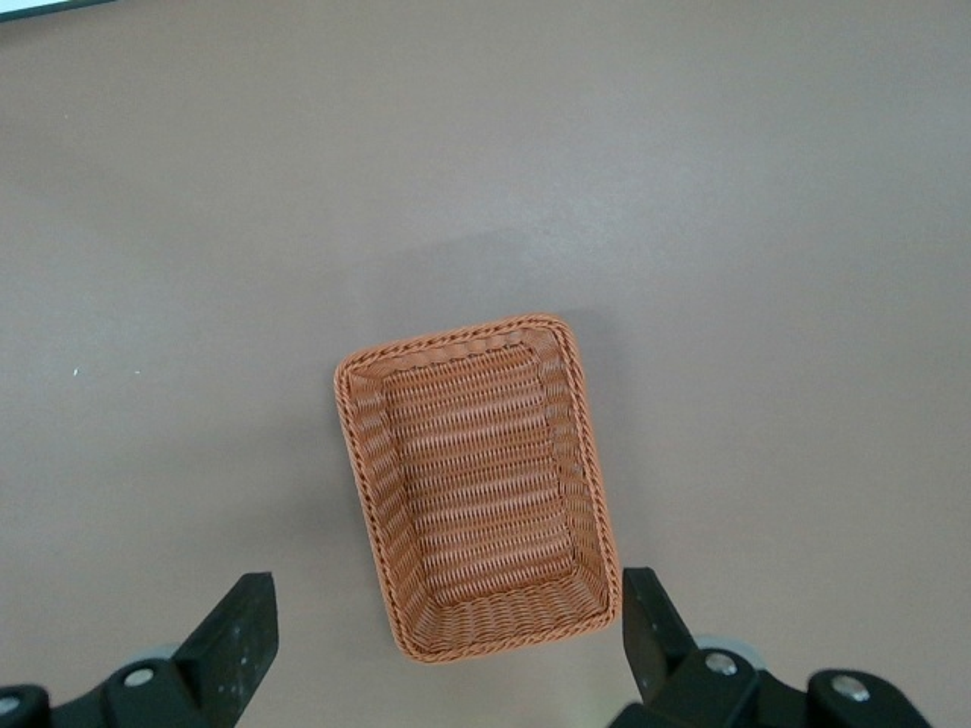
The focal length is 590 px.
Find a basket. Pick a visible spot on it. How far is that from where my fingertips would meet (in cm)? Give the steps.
Where the fingertips would meet: at (450, 580), depth ≈ 16.4 cm
Basket: at (466, 420), depth ≈ 64.9 cm
Forward = object depth - fingertip depth = 64.9 - 16.4 = 48.5 cm
Right of the fingertips ≈ -1.4 cm
Down from the fingertips ≈ 0.0 cm
Total distance = sqrt(forward^2 + right^2 + down^2) = sqrt(48.5^2 + (-1.4)^2 + 0.0^2) = 48.5 cm
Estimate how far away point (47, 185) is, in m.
0.62
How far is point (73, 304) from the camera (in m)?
0.64
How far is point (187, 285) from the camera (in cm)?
63.5
